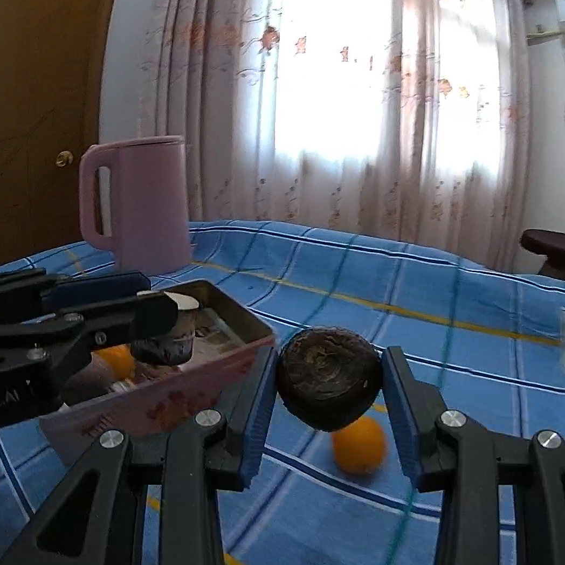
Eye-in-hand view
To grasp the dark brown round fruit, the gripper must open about 3.7 cm.
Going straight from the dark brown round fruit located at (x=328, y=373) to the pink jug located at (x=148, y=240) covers 44.7 cm.
